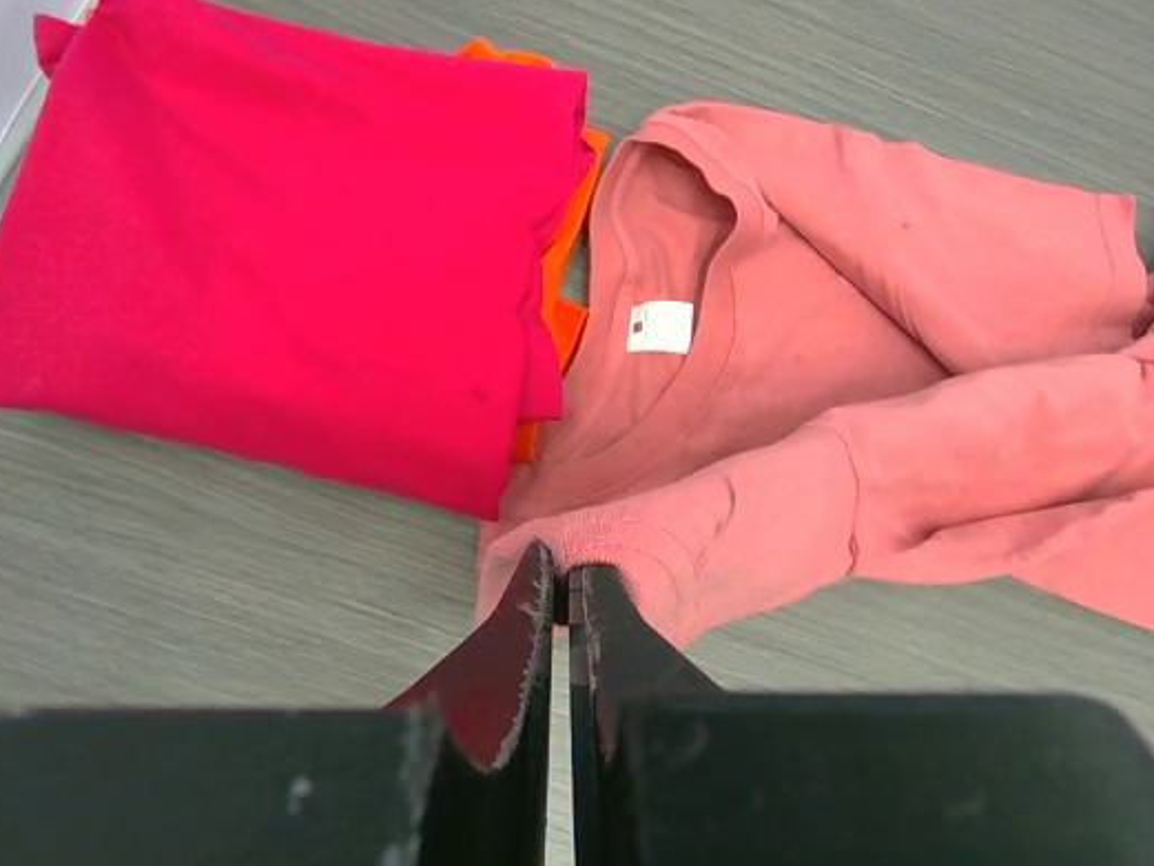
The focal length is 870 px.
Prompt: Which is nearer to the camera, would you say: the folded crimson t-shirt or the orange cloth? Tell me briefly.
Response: That's the folded crimson t-shirt.

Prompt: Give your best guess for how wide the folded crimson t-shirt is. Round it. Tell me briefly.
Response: My estimate is 23 centimeters.

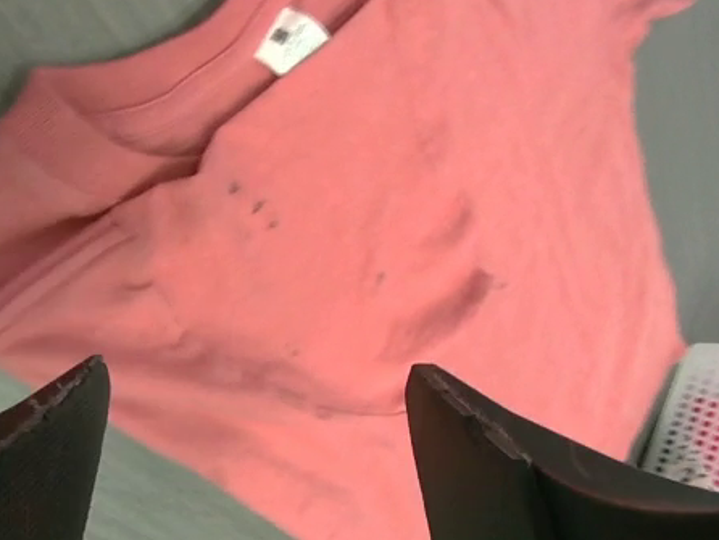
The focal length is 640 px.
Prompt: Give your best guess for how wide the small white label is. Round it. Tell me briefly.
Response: My estimate is 2 centimeters.

